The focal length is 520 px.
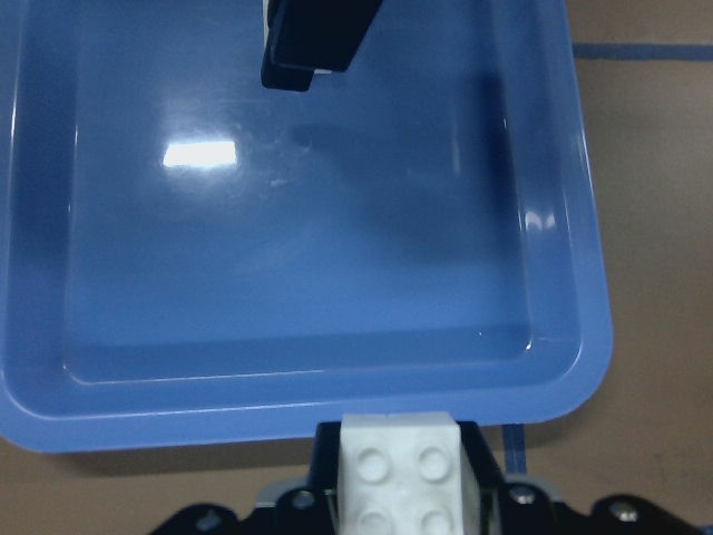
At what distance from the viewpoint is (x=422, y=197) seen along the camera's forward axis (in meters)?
0.258

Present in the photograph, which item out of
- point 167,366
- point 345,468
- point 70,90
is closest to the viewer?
point 345,468

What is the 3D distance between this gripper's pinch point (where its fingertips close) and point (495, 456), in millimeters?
96

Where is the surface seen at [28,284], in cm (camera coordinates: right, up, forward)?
(-14.3, -0.7, 22.4)

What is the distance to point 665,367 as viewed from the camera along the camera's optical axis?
0.817ft

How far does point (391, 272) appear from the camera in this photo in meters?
0.250

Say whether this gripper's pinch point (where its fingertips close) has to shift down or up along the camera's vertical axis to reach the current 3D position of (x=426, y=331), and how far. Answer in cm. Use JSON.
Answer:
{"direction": "up", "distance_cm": 2.7}

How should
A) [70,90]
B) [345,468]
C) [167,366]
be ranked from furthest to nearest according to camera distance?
[70,90] > [167,366] > [345,468]

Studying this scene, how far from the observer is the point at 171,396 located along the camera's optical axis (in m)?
0.220

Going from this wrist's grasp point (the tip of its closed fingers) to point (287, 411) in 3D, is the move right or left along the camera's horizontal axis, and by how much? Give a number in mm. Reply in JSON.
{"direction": "left", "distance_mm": 40}

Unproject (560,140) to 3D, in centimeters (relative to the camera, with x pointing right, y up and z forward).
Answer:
(9.1, 5.7, 23.4)

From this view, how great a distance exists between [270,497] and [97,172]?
0.662 ft

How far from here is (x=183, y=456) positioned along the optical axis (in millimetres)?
232

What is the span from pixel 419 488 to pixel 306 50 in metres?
0.140

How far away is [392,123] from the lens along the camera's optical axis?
0.867 feet

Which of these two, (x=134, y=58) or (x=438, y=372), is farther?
(x=134, y=58)

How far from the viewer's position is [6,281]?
8.40 inches

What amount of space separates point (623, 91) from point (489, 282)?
12.9 cm

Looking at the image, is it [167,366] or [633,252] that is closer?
[167,366]

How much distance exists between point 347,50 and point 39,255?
0.165 meters

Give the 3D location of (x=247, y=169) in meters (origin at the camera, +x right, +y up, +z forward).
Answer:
(-0.055, 0.048, 0.256)

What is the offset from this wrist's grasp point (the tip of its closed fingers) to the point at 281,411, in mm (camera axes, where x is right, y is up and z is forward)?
(-43, 0, 48)

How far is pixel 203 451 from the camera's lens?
0.233 meters

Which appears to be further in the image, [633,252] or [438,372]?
[633,252]

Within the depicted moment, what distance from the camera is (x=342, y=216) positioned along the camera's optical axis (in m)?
0.254

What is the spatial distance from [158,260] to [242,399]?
0.266 ft

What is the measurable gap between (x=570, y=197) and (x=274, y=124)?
146mm
